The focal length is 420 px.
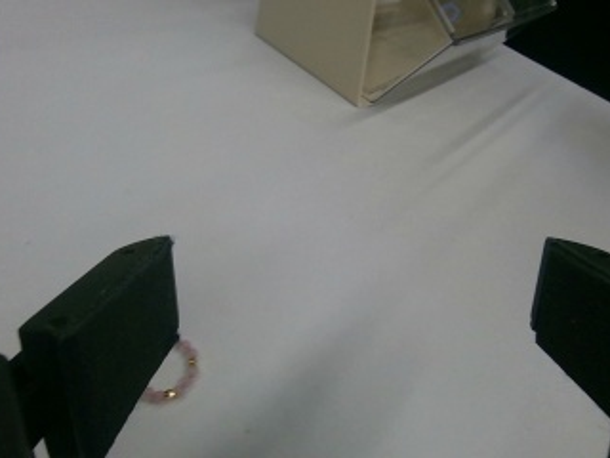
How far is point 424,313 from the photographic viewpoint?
22.1 centimetres

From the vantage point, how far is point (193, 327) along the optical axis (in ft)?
0.61

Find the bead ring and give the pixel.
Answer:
(174, 376)

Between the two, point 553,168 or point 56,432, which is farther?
point 553,168

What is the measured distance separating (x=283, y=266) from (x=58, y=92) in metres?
0.19

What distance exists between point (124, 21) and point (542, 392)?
396 millimetres

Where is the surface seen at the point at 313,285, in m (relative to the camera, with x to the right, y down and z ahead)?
(0.005, 0.029, 0.216)

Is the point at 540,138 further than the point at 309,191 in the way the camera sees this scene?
Yes

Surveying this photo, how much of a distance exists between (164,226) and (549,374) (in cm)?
21.8

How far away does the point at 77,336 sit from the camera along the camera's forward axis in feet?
0.20

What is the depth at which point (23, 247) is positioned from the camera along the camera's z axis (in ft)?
0.63

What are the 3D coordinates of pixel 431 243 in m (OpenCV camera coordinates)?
(0.080, 0.009, 0.260)

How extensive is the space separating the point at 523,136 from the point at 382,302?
0.894ft

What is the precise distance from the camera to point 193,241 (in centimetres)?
21.6

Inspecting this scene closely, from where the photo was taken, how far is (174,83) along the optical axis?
0.30 metres

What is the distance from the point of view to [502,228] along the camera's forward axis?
288 mm

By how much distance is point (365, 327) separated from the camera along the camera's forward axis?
0.21 m

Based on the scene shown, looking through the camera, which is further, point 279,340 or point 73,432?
point 279,340
